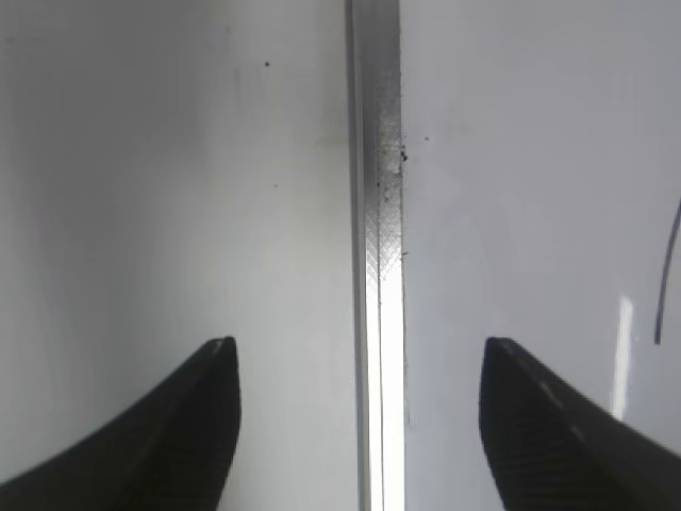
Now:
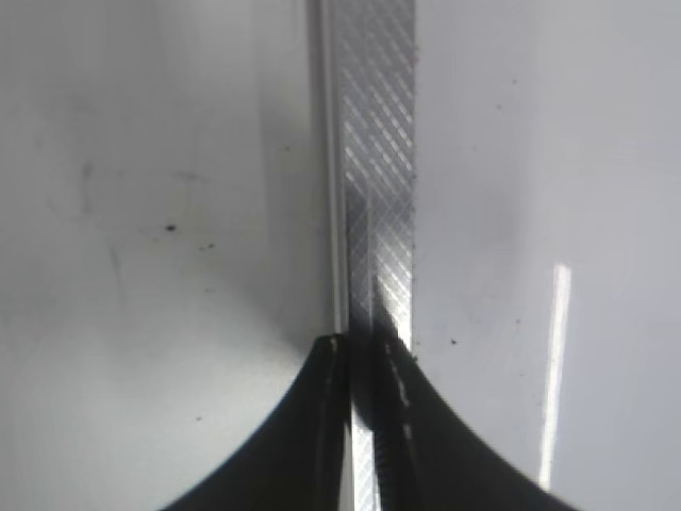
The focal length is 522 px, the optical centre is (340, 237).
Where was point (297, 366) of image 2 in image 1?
[333, 160]
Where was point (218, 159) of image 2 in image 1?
[294, 26]
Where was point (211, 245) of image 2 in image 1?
[287, 77]
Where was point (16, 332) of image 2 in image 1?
[183, 117]
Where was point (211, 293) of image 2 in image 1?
[286, 106]
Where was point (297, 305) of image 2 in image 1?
[334, 119]
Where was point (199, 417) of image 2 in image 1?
[275, 184]
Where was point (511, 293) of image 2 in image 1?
[465, 122]
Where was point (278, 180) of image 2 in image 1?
[326, 41]
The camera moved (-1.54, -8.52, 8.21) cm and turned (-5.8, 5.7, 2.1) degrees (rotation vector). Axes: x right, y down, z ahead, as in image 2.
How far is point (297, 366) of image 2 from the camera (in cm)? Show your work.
In image 1: (333, 160)
Lens distortion: small
With the camera's turn undone = (333, 160) rotated by (5.8, -5.7, -2.1) degrees = (276, 106)
Disparity in y = 106 − 366 = -260 px
Pixels from centre = 106 − 237 = -131 px
Depth = (focal length × move down − pixels from centre × move ahead) ÷ disparity = (522 × (-8.52) − (-131) × 8.21) ÷ (-260) = (-4447.44 − (-1075.51)) ÷ (-260) = -3371.93 ÷ (-260) = 13.0 cm
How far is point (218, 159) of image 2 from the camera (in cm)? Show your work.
In image 1: (294, 26)
Lens distortion: small
With the camera's turn undone = (294, 26) rotated by (5.8, -5.7, -2.1) degrees = (228, -39)
Disparity in y = -39 − 159 = -198 px
Pixels from centre = -39 − 237 = -276 px
Depth = (focal length × move down − pixels from centre × move ahead) ÷ disparity = (522 × (-8.52) − (-276) × 8.21) ÷ (-198) = (-4447.44 − (-2265.96)) ÷ (-198) = -2181.48 ÷ (-198) = 11.0 cm
